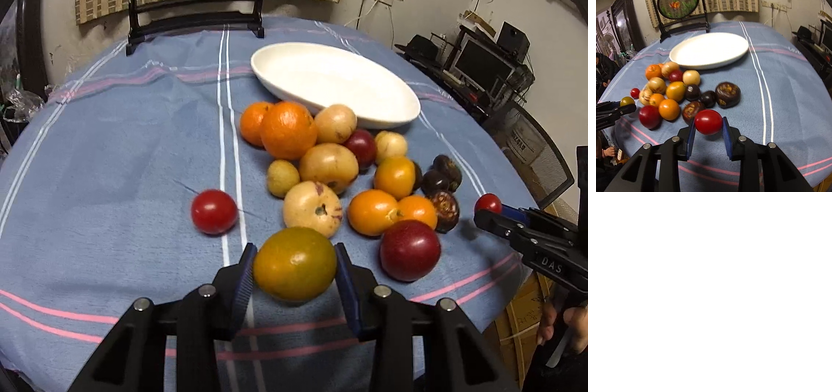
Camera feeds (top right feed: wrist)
| closer to viewer the point at (x=638, y=100) vs the red tomato @ (x=708, y=119) | the red tomato @ (x=708, y=119) |
| the point at (x=674, y=17) z distance from camera | 48 cm |
| the point at (x=647, y=104) observed depth | 19 cm |
| dist the red tomato @ (x=708, y=119) to the point at (x=707, y=100) | 6 cm |
| the point at (x=674, y=17) to the point at (x=774, y=38) dist | 63 cm |
| the point at (x=774, y=38) depth | 34 cm |
| depth of the point at (x=686, y=108) | 15 cm |
